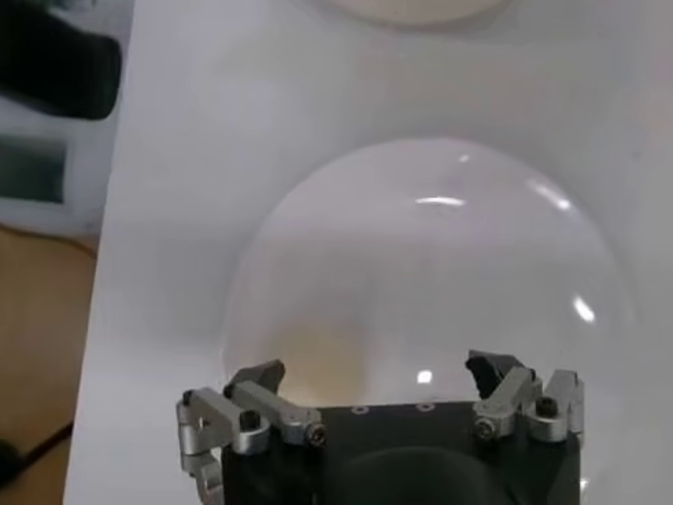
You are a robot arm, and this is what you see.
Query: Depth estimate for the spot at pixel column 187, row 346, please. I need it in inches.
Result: The camera is 14.1 in from the spot at pixel column 187, row 346.
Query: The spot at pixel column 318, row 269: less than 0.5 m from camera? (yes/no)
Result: yes
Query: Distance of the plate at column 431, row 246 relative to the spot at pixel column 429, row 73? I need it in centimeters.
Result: About 15.2 cm.
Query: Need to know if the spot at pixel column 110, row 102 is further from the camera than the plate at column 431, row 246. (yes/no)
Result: yes
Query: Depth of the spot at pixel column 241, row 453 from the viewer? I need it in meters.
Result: Looks like 0.142 m.
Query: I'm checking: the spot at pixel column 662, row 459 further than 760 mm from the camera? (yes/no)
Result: no
